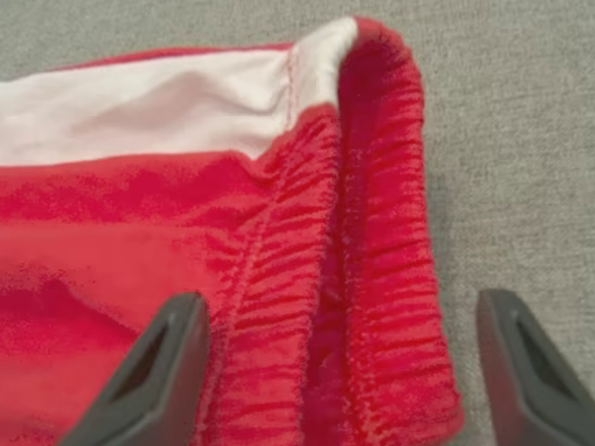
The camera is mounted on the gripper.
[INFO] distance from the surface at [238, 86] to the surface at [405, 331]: 6.4 cm
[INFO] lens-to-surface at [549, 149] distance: 15.9 cm
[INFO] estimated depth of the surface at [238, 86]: 14.7 cm
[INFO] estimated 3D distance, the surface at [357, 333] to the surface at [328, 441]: 2.0 cm
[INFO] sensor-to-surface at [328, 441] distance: 11.7 cm
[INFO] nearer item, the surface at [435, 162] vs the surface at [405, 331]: the surface at [405, 331]
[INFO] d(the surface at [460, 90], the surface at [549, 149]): 3.1 cm
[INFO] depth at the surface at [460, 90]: 17.9 cm
